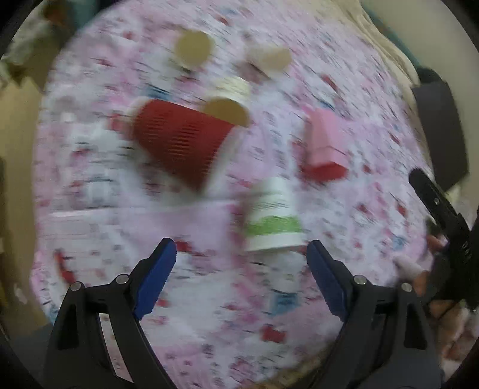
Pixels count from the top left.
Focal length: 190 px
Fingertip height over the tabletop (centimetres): 9.2
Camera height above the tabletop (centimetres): 22.1
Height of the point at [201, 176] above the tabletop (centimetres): 5.6
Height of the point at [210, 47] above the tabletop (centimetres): 6.0
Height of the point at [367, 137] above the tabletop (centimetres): 2.3
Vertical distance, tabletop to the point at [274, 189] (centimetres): 4.5
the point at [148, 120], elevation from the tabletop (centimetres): 5.4
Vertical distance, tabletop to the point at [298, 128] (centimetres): 0.0
